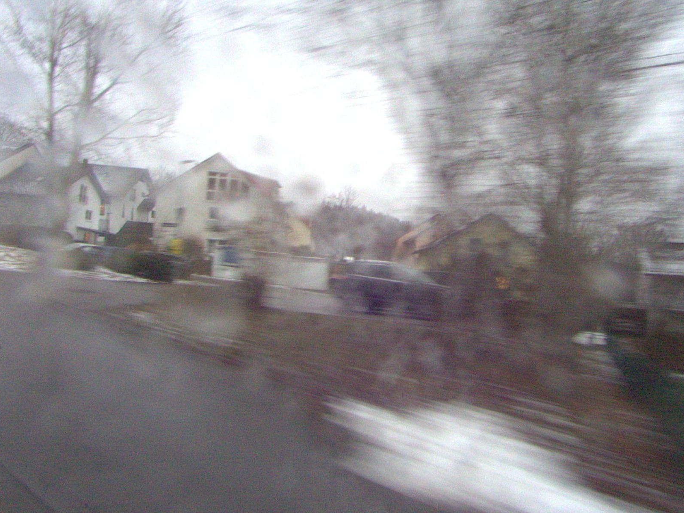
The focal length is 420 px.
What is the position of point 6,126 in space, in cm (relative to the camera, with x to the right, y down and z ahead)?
(-1845, -685, 2388)

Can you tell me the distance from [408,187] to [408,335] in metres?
2.69

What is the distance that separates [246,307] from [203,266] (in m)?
12.9

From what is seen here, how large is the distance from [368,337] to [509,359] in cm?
302

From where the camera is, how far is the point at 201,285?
1922 centimetres

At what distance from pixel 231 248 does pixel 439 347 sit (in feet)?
21.7

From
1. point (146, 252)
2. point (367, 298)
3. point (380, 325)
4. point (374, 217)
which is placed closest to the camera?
point (380, 325)

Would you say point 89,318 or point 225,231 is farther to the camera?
point 225,231

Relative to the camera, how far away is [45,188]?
2259cm

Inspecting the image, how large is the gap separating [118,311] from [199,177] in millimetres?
33221

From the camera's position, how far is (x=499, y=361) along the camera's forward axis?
24.3 feet

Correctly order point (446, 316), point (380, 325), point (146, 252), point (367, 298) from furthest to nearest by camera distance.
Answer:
point (146, 252), point (367, 298), point (380, 325), point (446, 316)

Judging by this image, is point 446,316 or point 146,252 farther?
point 146,252

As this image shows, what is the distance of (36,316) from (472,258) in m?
7.77

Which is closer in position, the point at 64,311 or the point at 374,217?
the point at 64,311

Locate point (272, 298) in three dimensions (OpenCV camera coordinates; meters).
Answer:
(-1.63, 0.97, 10.05)

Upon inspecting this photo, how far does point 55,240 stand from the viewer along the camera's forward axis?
873 inches

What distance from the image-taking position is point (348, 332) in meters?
7.68

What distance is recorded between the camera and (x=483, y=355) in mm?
7205

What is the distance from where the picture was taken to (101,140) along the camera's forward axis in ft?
76.8

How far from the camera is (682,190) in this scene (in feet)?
27.3

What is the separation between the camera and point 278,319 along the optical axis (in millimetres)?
8694

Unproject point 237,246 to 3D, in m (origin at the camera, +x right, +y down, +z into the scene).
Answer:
(-2.63, -0.25, 10.76)
